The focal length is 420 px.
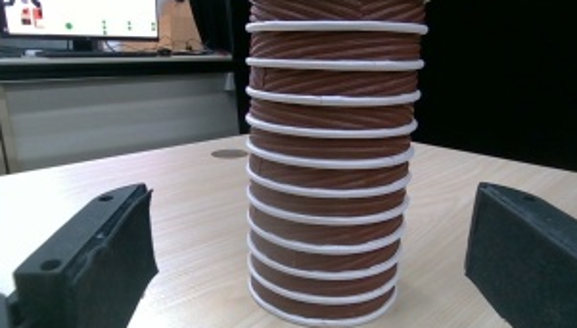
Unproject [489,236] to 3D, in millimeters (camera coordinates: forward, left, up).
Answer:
(96, -46, -17)

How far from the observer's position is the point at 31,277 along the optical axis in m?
0.060

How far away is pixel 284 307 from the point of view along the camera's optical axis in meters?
0.211

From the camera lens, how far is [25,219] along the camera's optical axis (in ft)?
1.070

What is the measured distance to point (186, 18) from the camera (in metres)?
2.207

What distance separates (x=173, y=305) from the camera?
22.1 centimetres

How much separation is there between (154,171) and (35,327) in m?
0.420

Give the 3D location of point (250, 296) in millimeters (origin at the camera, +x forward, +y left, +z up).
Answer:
(233, 22, -75)

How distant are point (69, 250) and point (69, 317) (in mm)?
11

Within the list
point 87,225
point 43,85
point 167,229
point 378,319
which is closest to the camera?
point 87,225

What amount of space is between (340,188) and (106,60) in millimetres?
1307

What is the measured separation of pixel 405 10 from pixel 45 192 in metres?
0.365

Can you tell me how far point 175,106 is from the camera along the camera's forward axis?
1552 millimetres

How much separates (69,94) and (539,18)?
1268 millimetres

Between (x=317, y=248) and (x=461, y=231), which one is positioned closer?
(x=317, y=248)

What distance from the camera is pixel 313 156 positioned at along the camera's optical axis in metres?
0.187

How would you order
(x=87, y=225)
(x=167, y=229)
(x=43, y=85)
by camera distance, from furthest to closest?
(x=43, y=85) > (x=167, y=229) > (x=87, y=225)

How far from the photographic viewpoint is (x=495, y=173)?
0.481 m

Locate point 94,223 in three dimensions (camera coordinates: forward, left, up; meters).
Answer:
(0.075, 0.036, -0.011)

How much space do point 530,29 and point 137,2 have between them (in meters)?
1.449

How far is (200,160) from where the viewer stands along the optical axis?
0.514 m

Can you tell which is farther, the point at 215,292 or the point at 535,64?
the point at 535,64

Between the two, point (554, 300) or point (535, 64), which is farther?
point (535, 64)
